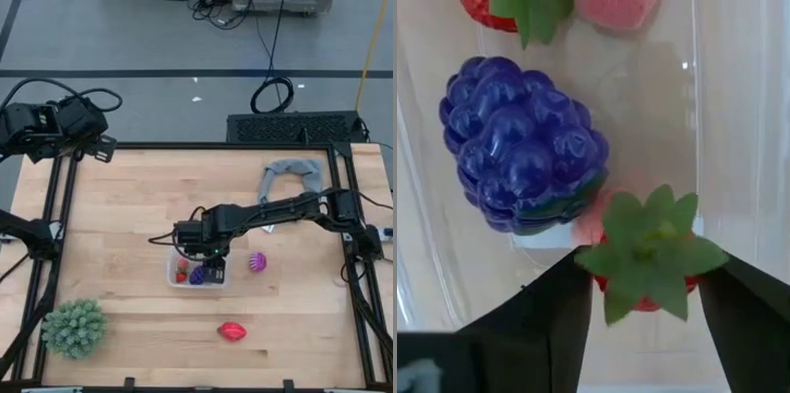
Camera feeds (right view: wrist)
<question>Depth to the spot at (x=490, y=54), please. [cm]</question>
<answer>13.9 cm.</answer>
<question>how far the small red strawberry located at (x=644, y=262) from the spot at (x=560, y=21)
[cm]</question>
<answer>8.4 cm.</answer>
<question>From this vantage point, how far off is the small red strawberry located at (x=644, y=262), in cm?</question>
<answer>9.2 cm.</answer>
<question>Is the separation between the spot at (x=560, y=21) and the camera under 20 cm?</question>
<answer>Yep.</answer>
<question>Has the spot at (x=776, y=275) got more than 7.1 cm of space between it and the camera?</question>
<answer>Yep.</answer>
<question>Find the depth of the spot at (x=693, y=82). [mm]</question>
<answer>130 mm.</answer>
